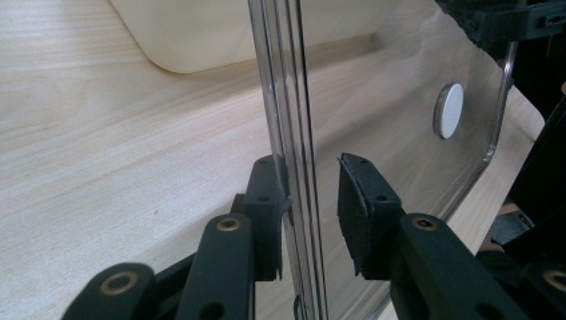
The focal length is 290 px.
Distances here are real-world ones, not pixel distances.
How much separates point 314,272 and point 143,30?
0.177 m

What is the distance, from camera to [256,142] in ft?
0.676

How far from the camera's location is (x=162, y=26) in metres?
0.167

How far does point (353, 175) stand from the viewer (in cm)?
8.8

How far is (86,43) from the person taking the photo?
0.186 m

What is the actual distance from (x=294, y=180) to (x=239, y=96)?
14.9cm

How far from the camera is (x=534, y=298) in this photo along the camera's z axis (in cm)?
5.5

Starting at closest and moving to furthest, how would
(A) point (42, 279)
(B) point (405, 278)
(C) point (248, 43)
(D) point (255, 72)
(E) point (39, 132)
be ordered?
(B) point (405, 278), (A) point (42, 279), (E) point (39, 132), (C) point (248, 43), (D) point (255, 72)

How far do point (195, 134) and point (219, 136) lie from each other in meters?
0.016

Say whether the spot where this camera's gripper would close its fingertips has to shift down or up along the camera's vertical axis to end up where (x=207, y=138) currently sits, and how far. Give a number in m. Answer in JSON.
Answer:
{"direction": "up", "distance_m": 0.022}

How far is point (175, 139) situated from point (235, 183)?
0.153 feet

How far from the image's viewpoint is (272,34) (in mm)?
74

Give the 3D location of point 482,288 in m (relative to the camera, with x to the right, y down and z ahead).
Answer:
(0.035, 0.022, 0.050)

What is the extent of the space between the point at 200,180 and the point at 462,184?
9.77 inches

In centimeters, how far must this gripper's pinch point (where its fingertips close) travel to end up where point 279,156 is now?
3.2

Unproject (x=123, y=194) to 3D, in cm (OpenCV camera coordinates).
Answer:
(-8.6, 1.8, 15.5)

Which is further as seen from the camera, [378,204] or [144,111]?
[144,111]

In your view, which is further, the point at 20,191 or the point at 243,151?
the point at 243,151

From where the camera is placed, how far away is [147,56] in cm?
20.0

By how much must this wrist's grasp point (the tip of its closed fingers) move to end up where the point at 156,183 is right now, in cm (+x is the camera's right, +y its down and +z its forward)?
(-8.2, 0.6, 5.1)

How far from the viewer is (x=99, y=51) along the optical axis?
7.37 inches

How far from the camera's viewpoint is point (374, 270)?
0.078 m

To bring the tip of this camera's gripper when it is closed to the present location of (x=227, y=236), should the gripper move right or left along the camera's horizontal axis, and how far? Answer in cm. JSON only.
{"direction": "left", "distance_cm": 2.2}

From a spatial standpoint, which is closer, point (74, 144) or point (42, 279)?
point (42, 279)

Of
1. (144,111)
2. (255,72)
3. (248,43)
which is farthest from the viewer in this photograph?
(255,72)

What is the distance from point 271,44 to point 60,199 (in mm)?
136

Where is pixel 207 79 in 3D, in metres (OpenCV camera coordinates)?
(-0.056, -0.060, 0.213)
